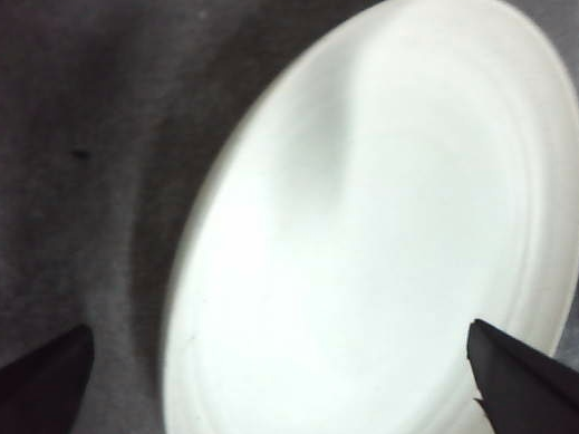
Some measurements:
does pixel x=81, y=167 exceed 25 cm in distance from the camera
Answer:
no
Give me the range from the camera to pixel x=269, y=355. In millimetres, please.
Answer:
about 168 mm
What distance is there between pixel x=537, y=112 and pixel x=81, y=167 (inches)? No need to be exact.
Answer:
about 7 in
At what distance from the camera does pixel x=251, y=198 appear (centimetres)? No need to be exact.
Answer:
about 15 cm
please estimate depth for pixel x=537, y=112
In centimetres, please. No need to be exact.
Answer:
about 22 cm
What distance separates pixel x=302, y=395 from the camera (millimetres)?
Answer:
about 181 mm
